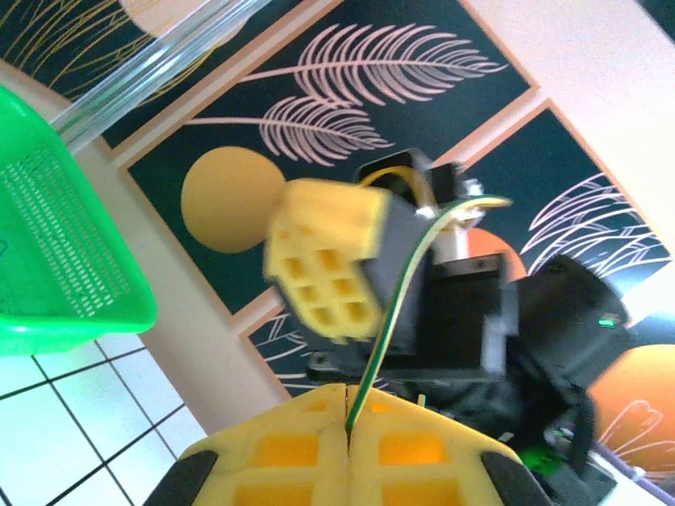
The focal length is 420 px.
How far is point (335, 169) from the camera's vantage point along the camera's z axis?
68.0cm

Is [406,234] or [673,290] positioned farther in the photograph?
[673,290]

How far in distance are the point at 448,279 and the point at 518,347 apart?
75 mm

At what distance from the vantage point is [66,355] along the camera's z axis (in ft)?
1.511

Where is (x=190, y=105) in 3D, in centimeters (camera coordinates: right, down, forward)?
(-24.5, -25.3, 70.1)

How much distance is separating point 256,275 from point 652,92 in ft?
2.258

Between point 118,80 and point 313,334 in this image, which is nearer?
point 313,334

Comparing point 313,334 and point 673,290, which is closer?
point 313,334

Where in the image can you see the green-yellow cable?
[403, 276]

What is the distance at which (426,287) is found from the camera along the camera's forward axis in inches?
7.45

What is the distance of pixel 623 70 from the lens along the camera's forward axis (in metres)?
0.650

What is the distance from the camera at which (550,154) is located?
656 mm

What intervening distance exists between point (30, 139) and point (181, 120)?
225 mm

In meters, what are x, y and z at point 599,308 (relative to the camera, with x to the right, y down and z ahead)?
(0.144, 0.029, 0.225)

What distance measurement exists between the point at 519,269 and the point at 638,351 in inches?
9.00

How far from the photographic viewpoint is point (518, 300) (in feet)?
0.799

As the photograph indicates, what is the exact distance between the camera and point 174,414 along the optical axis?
22.09 inches

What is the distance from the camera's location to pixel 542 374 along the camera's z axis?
0.763 feet
